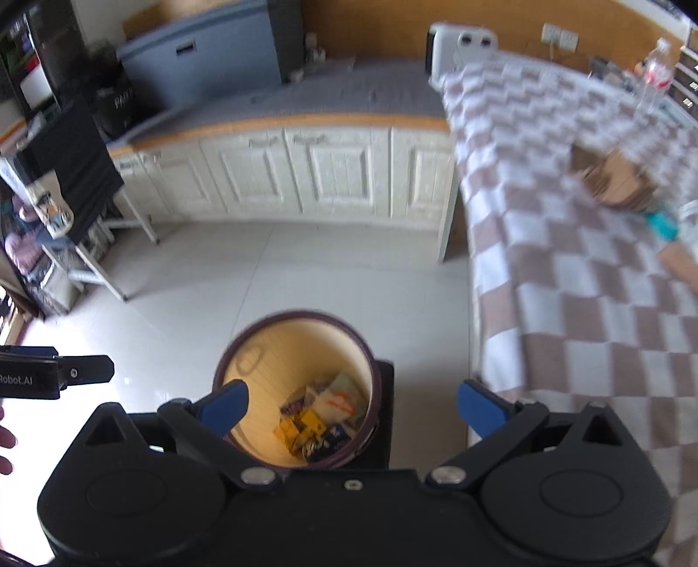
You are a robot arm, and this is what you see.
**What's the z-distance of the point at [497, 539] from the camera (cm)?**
3.8

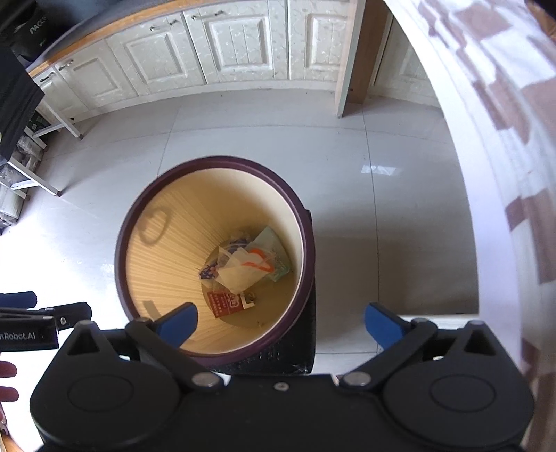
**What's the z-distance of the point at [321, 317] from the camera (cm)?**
72.4

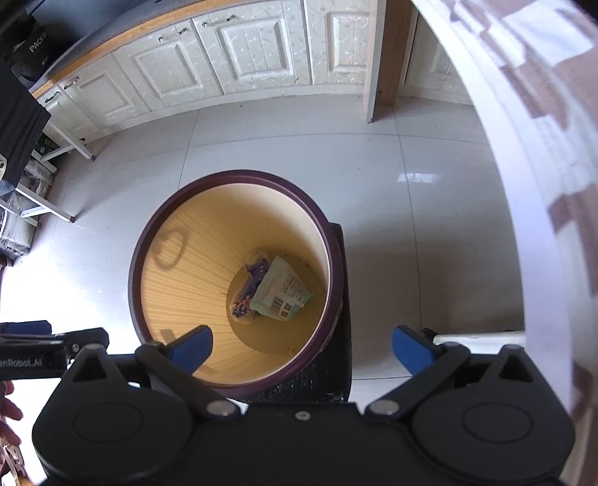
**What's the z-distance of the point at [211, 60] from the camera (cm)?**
74.1

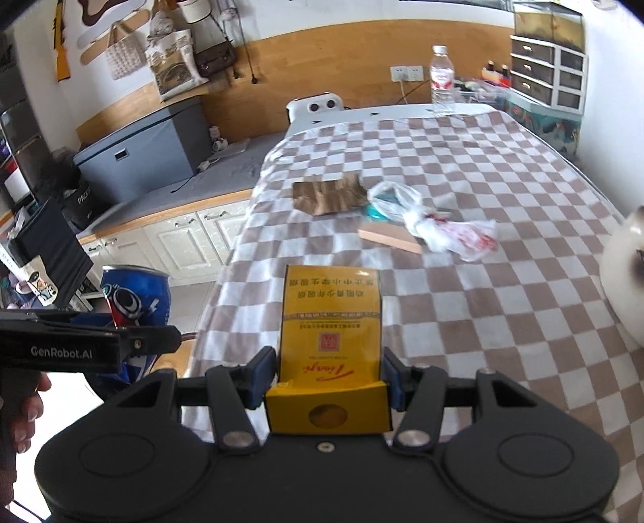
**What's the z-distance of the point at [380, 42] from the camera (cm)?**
110.8

